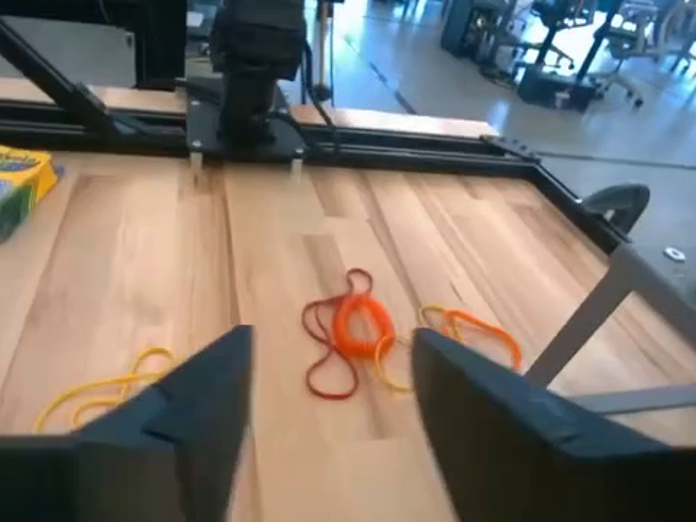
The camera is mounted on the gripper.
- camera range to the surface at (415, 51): 4574 millimeters
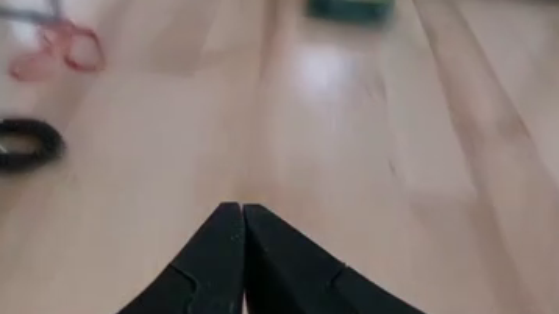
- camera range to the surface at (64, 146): 276 millimeters
